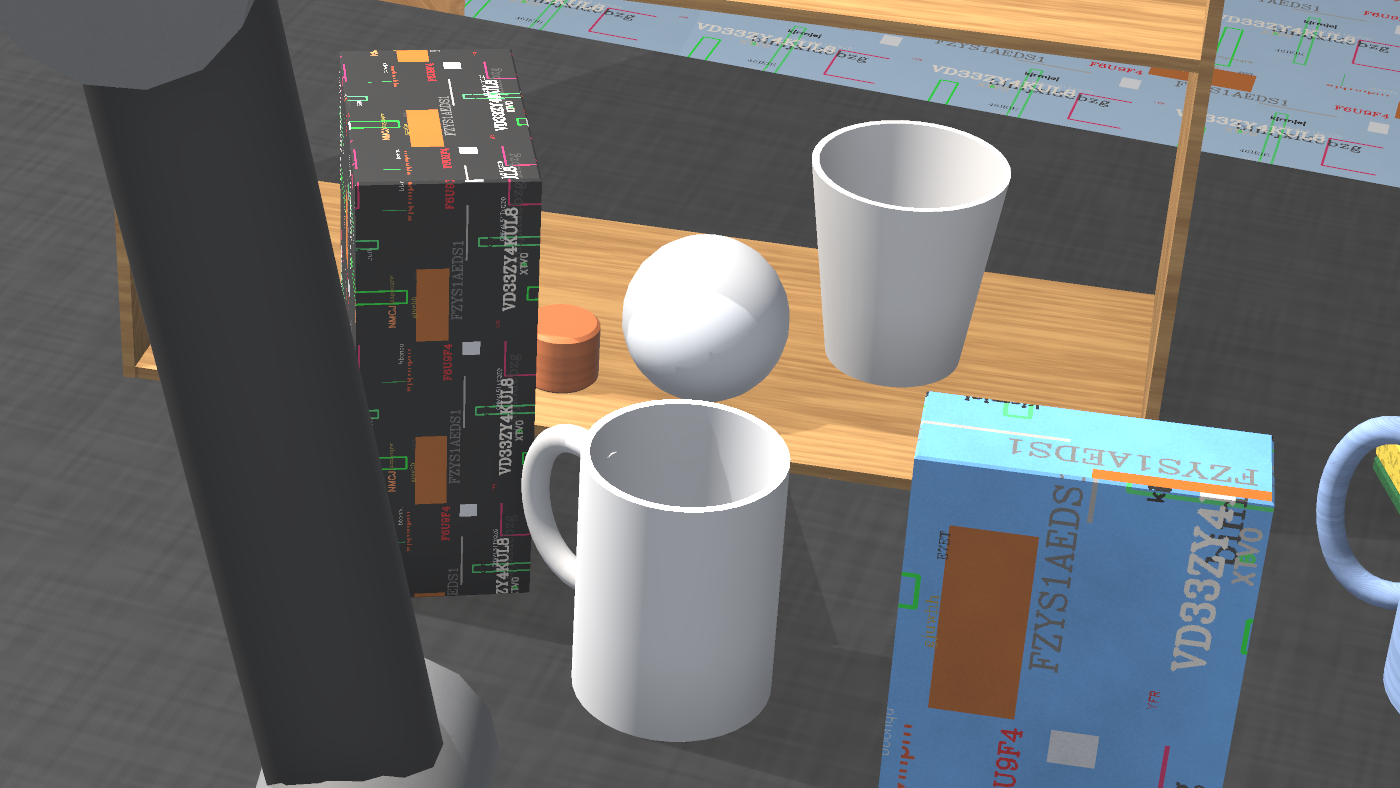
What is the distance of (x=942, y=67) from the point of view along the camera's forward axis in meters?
3.581

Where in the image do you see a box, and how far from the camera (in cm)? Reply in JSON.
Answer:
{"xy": [444, 302], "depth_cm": 102.9}

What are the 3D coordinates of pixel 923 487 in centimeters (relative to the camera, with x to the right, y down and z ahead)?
(6.4, 2.7, 86.4)

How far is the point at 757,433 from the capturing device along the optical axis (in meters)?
1.030

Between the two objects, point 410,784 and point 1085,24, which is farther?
point 1085,24

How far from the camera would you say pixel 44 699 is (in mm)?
1030

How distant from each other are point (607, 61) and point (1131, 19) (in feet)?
1.478

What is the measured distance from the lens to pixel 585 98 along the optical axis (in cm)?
145.1

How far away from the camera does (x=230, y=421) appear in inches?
28.93

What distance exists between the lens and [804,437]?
1.191 m

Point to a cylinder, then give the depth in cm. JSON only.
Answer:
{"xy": [567, 348], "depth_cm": 119.6}

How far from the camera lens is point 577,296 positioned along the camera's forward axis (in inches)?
50.25

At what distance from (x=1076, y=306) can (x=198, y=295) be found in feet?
2.102

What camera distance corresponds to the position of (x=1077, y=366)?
49.19 inches

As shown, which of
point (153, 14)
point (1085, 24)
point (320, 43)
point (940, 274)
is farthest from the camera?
point (320, 43)

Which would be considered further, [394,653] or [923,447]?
[923,447]

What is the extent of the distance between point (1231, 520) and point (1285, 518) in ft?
1.067

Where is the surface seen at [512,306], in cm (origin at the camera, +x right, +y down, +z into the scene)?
(-6.4, -3.0, 103.4)

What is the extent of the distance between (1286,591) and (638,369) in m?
0.277
